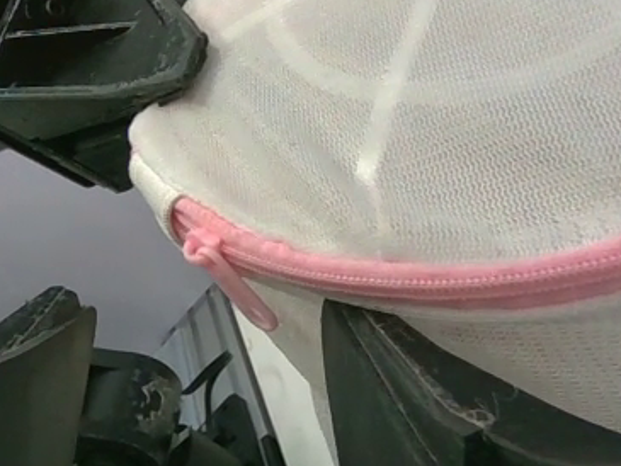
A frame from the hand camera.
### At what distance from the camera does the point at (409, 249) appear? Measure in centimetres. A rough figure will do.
12

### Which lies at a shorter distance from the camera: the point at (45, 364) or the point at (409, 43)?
point at (45, 364)

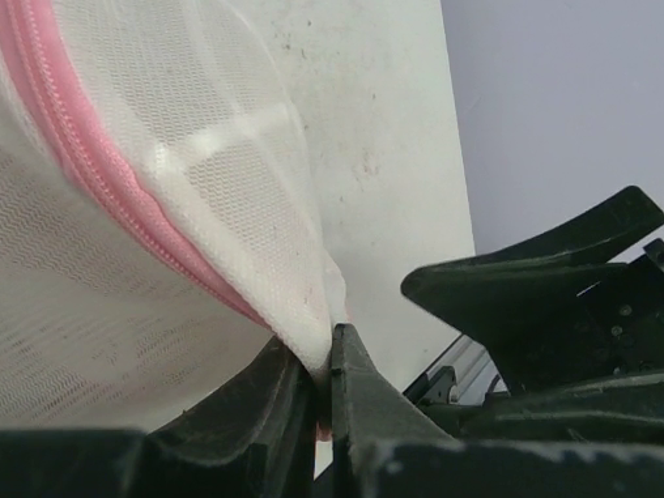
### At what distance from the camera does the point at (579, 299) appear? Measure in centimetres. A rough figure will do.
26

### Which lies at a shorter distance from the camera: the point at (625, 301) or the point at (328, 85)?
point at (625, 301)

